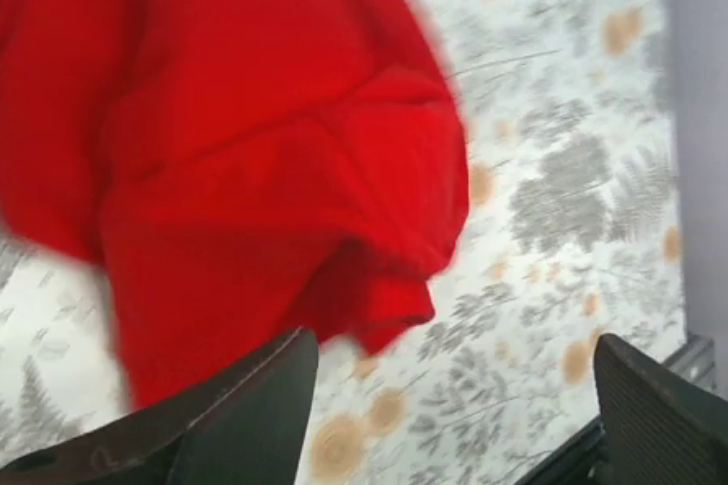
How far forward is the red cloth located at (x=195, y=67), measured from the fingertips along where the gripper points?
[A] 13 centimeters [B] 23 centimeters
A
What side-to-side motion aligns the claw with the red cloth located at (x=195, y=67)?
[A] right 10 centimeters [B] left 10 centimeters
B
